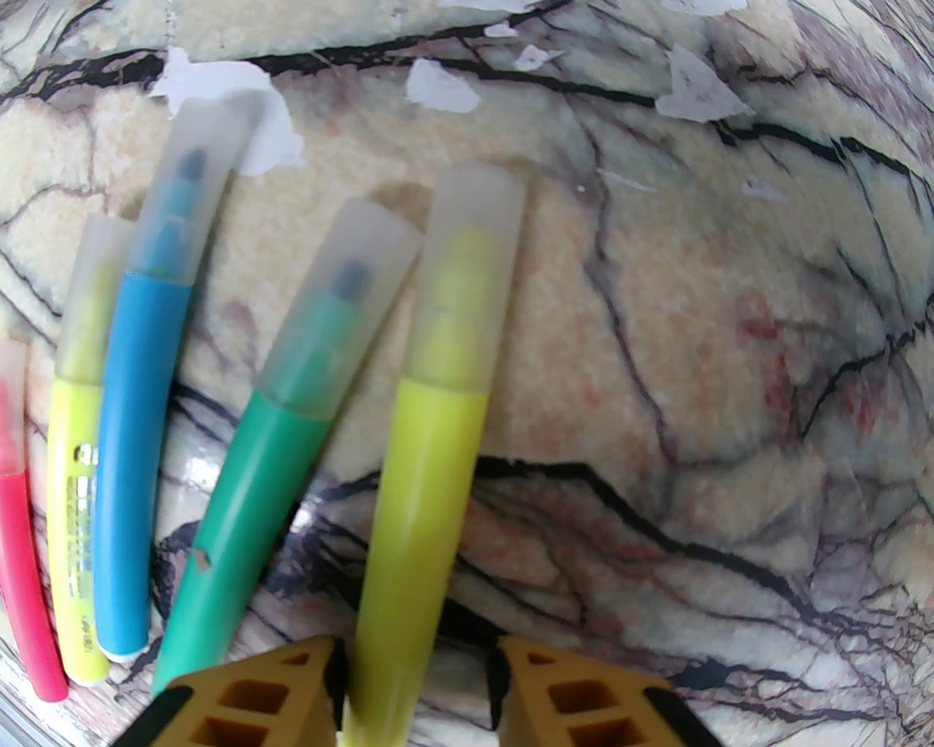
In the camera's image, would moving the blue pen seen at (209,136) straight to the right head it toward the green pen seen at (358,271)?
yes
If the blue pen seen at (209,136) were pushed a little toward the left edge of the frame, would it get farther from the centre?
yes
